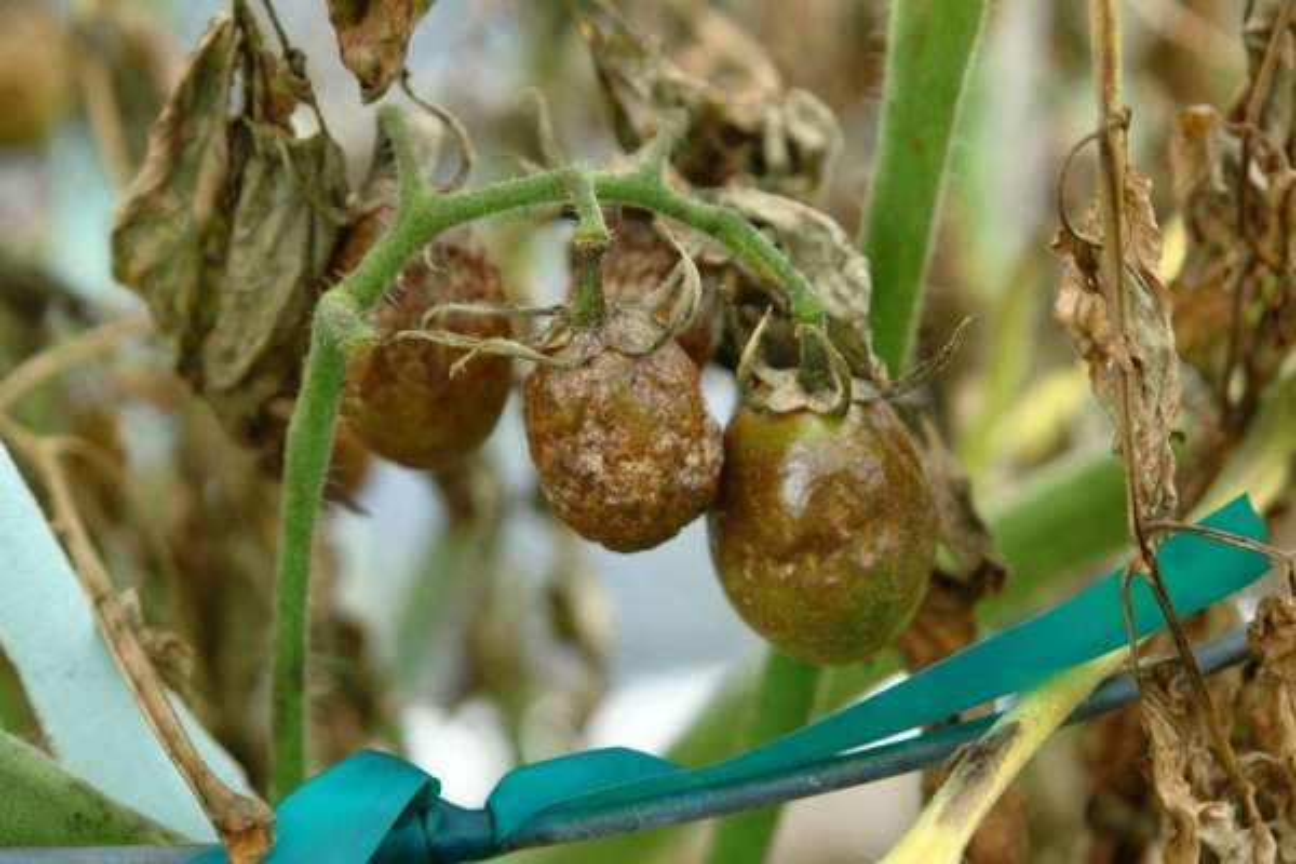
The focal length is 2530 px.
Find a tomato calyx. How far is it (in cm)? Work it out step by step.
Pixel: (584, 316)
Opposite edges: (396, 338), (698, 294)
Size in the image = √((698 − 396)² + (338 − 294)²) = 305 px
Actual size ≈ 4.2 cm
Distance = focal length × actual size / size in the image = 2530 × 4.2 / 305 = 34.8 cm
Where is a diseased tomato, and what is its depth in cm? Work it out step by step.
Pixel: (824, 530)
Opposite edges: (806, 411), (843, 662)
Size in the image = √((843 − 806)² + (662 − 411)²) = 254 px
Actual size ≈ 3.6 cm
Distance = focal length × actual size / size in the image = 2530 × 3.6 / 254 = 35.9 cm
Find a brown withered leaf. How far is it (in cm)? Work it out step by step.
Pixel: (1126, 348)
Opposite edges: (1126, 171), (1161, 517)
Size in the image = √((1161 − 1126)² + (517 − 171)²) = 348 px
Actual size ≈ 4.8 cm
Distance = focal length × actual size / size in the image = 2530 × 4.8 / 348 = 34.9 cm
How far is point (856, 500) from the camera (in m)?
0.353
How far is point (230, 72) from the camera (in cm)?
38.3
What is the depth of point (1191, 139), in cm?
40.5
